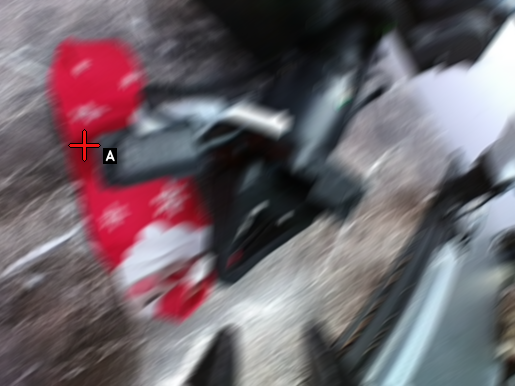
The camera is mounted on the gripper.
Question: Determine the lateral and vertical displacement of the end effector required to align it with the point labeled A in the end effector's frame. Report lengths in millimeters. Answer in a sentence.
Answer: Pointing the fingers straight at the point labeled A calls for a shift of 128 millimetres to the left and 36 millimetres up.

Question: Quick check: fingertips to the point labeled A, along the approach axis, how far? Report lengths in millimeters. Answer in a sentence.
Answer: The axial distance from the jaws to the point labeled A is 111 millimetres.

